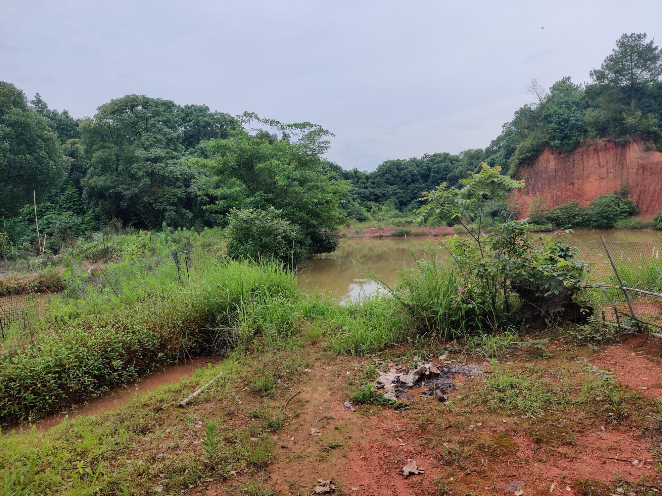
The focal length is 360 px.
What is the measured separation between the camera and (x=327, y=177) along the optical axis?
609 inches

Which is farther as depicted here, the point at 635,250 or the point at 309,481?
the point at 635,250

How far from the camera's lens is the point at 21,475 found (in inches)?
80.6

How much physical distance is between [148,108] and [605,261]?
22.1m

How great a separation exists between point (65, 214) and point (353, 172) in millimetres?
26358

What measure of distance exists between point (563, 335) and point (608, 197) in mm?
24422

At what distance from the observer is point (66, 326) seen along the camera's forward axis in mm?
4297

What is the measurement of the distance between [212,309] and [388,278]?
587 cm

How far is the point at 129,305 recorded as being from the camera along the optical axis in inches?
197

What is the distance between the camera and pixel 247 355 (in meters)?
4.14

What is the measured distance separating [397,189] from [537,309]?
34.5 metres

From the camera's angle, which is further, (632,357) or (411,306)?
(411,306)

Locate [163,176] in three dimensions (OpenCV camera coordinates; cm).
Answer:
(-876, -377, 1867)

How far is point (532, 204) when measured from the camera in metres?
25.2

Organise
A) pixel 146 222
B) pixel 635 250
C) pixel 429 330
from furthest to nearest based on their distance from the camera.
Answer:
1. pixel 146 222
2. pixel 635 250
3. pixel 429 330

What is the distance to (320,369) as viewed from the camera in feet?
12.2

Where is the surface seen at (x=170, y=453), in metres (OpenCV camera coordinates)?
(-1.05, 1.35, 2.34)

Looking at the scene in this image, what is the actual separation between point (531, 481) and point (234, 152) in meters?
13.2

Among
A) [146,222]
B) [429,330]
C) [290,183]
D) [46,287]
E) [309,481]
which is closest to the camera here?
[309,481]

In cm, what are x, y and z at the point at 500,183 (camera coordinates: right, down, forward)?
(196, -75, 411)

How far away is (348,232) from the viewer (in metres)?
29.0

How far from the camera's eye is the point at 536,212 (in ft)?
69.9

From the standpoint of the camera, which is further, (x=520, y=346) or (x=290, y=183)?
(x=290, y=183)
